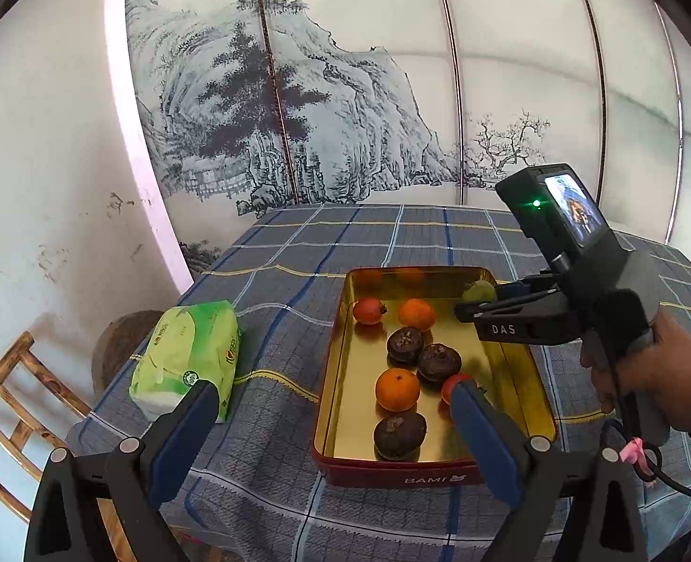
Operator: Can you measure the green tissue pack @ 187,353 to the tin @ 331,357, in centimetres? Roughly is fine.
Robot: 14 cm.
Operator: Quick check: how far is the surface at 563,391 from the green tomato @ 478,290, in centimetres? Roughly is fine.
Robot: 14 cm.
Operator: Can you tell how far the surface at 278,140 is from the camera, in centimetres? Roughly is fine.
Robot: 75 cm.
